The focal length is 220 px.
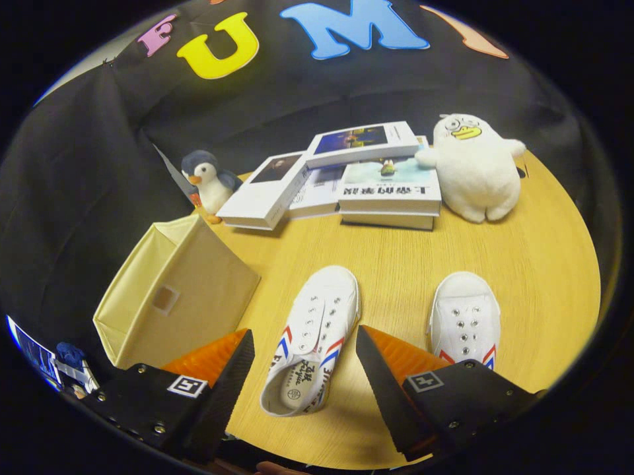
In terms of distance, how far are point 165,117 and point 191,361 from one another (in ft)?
3.783

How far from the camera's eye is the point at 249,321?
324 mm

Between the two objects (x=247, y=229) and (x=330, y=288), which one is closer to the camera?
(x=330, y=288)

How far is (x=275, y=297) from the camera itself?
0.342 meters

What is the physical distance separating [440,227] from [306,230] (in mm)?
254

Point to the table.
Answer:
[403,264]

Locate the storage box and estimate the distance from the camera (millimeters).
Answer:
(175,297), 220 millimeters

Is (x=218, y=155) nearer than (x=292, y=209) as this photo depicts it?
No

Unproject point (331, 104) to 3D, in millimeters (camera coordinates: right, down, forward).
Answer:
(50, -461, 538)

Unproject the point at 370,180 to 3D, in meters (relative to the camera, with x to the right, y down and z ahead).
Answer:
(0.093, -0.113, 0.355)

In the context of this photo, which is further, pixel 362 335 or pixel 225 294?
pixel 225 294

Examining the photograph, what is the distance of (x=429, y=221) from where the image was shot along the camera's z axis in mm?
313

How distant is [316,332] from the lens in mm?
219

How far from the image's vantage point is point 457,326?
0.559 ft

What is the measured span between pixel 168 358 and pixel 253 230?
0.373m

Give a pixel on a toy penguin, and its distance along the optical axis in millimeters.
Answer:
[208,181], 510 millimeters

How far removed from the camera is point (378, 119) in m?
0.534

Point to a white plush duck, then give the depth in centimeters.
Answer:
[475, 168], 23.8 centimeters

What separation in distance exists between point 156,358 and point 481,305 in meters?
0.391

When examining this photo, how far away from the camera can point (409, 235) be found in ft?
1.096

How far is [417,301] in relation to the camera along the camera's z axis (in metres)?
0.256
